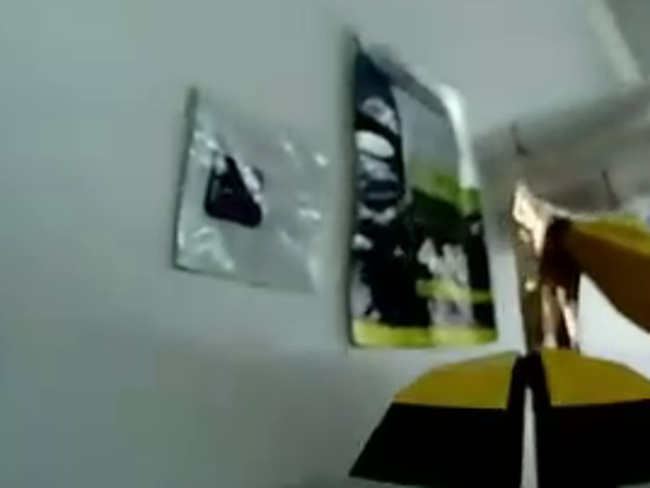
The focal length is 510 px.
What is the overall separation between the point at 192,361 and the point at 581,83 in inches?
27.11

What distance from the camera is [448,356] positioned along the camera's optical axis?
25.1cm

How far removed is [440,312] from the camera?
9.87 inches

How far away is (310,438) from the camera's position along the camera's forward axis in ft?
0.58

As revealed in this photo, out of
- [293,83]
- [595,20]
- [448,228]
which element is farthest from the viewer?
[595,20]

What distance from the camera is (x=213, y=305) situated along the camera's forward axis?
164mm

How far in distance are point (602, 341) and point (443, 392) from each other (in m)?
0.43

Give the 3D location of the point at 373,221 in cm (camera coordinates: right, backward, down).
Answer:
(2.2, -22.7, -1.0)

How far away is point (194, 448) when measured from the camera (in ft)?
0.48

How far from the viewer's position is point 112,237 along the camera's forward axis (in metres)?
0.14

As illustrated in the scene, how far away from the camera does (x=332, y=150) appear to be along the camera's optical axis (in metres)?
0.22

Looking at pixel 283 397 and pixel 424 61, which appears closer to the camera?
pixel 283 397

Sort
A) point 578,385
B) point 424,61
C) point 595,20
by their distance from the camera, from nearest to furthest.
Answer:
point 578,385
point 424,61
point 595,20

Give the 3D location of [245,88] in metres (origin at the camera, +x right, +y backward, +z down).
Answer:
(-0.033, -0.190, -0.056)

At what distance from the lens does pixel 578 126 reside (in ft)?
0.90

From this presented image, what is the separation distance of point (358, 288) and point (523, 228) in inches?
3.40

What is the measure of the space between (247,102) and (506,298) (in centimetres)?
20.9

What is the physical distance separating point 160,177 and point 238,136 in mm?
38

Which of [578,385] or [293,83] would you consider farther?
[293,83]

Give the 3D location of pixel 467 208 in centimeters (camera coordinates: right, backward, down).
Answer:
(8.3, -29.2, -2.0)

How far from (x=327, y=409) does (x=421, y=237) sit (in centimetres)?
10.4

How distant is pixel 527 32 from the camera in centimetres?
49.3

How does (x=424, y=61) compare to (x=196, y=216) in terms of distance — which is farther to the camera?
(x=424, y=61)
